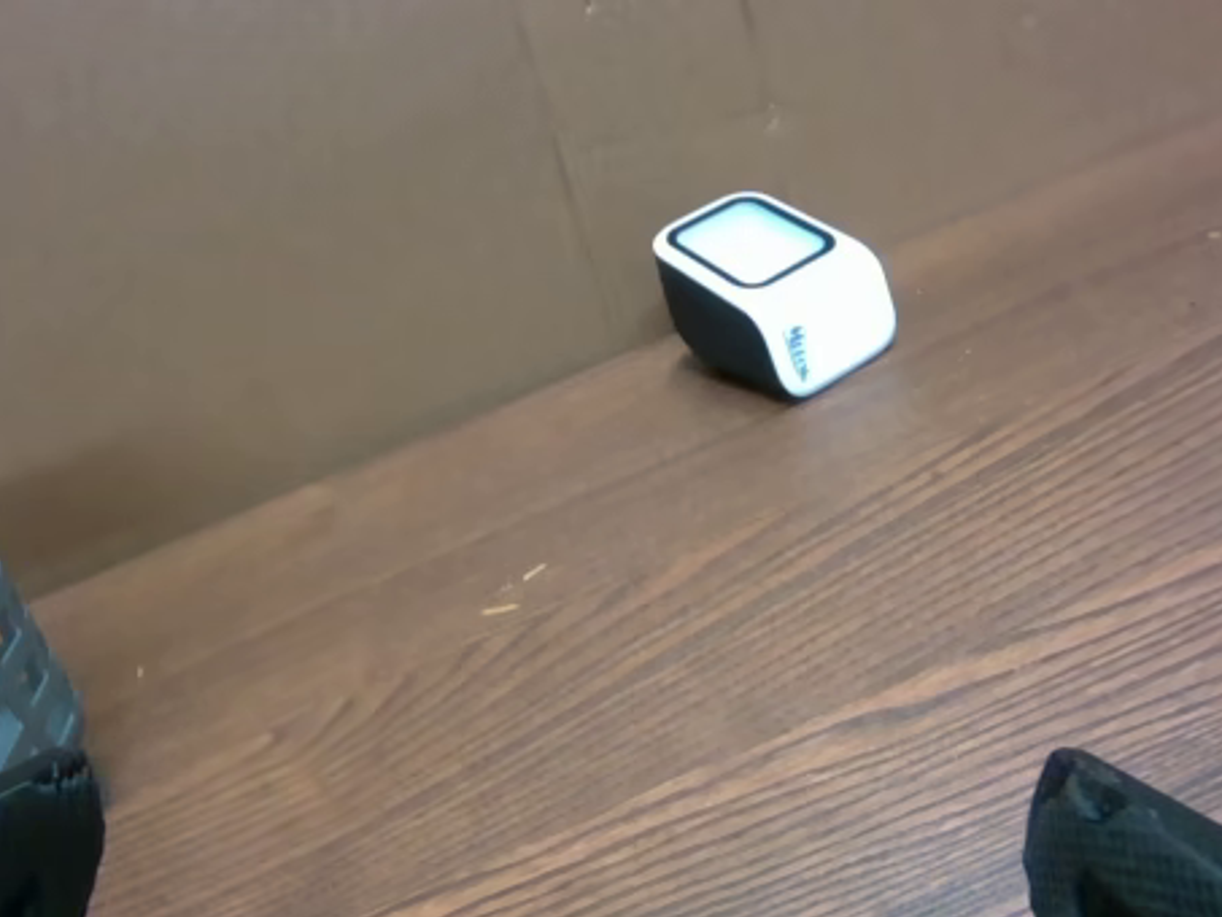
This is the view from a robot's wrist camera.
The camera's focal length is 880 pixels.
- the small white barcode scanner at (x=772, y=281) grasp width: 11.6 cm
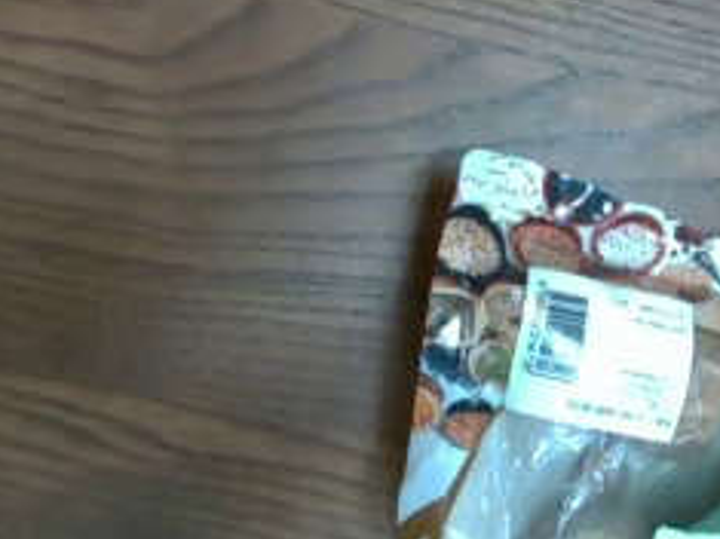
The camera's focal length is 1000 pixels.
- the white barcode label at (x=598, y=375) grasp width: 4.9 cm
